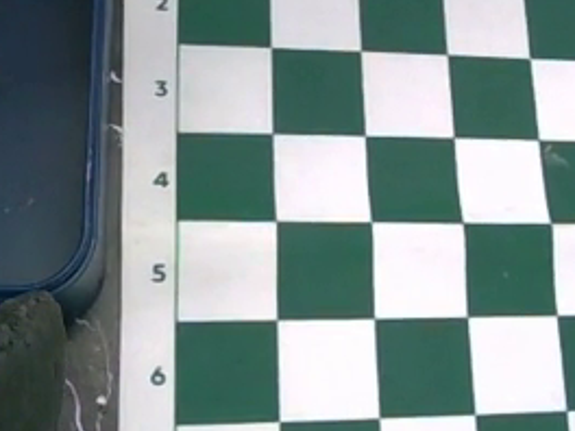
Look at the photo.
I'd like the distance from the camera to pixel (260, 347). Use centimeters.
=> 34.6
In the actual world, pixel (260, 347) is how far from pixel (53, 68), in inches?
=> 5.2
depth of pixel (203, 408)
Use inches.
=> 13.3
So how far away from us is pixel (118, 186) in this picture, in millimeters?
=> 355
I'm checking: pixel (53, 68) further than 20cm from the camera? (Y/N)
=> Y.
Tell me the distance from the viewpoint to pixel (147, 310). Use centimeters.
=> 34.4
